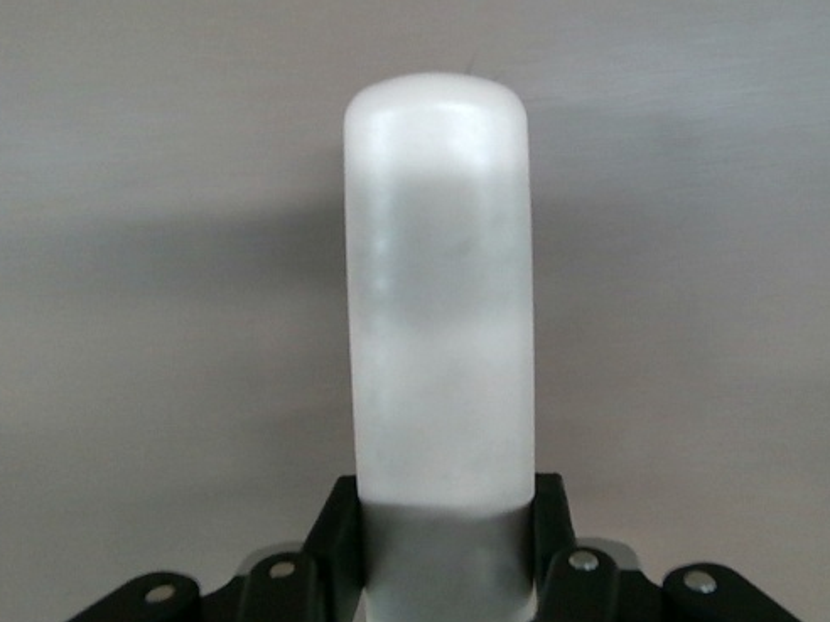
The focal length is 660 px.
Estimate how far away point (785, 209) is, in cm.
20.5
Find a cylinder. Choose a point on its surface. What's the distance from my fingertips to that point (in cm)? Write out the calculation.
Where the fingertips would meet: at (448, 508), depth ≈ 16.4 cm
Cylinder: at (437, 142), depth ≈ 12.1 cm
Forward = object depth - fingertip depth = 12.1 - 16.4 = -4.3 cm
Right of the fingertips ≈ 0.1 cm
Down from the fingertips ≈ -8.3 cm
Straight-line distance = √(forward² + right² + down²) = √((-4.3)² + 0.1² + (-8.3)²) = 9.3 cm
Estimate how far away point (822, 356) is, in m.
0.210
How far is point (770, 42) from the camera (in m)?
0.200
